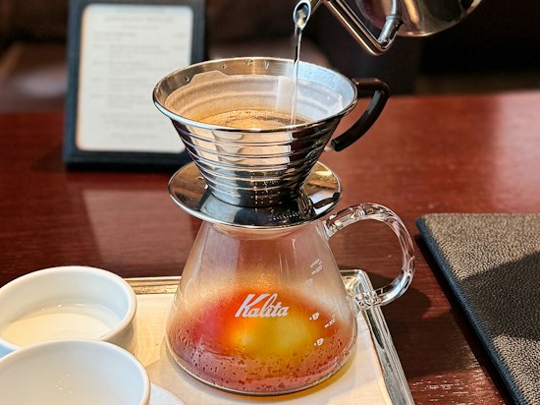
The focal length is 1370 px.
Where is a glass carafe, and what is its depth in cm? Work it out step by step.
Location: (274, 303)
Edge pixels: (172, 350), (409, 237)
Span in the image = √((409 − 172)² + (350 − 237)²) = 263 px
Real span ≈ 15.7 cm
Distance = focal length × real span ÷ span in the image = 1370 × 15.7 ÷ 263 = 81.8 cm
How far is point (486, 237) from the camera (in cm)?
99.2
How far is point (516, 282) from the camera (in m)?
0.930
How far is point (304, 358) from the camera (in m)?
0.816
